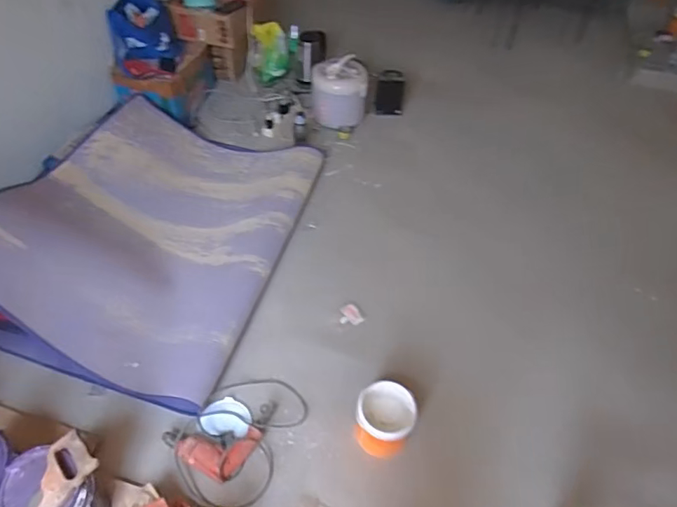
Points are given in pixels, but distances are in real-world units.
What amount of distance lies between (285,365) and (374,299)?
1.364ft

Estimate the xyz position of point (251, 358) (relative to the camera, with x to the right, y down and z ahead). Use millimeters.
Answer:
(-270, 327, 1571)

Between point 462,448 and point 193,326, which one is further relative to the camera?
point 193,326

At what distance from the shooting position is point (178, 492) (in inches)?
52.03

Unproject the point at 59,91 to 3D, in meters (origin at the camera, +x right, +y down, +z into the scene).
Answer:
(-1.123, -0.654, 2.028)

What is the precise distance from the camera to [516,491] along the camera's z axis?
1334 millimetres

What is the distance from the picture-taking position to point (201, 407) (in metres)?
1.430

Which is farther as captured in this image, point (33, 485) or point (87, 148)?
point (87, 148)

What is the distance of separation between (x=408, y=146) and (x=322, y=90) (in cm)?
52.6

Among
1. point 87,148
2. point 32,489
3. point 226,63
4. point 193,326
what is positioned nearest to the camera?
point 32,489

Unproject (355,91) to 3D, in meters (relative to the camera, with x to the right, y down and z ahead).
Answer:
(0.077, -0.723, 2.244)

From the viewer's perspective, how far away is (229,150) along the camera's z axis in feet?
7.179

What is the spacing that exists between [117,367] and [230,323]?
0.353 meters

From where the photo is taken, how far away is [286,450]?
1.412 metres

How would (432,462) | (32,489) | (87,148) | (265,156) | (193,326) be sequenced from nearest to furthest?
1. (32,489)
2. (432,462)
3. (193,326)
4. (87,148)
5. (265,156)

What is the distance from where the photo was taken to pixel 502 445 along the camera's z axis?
138.1 cm

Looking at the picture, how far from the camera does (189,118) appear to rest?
7.535 ft

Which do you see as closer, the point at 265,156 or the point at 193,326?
the point at 193,326

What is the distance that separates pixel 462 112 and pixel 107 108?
1.674 meters

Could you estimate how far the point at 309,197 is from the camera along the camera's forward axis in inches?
79.62

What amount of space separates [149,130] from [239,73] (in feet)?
2.264

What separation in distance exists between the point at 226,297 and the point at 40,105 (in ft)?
3.709

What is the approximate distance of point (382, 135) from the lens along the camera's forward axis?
2494 millimetres
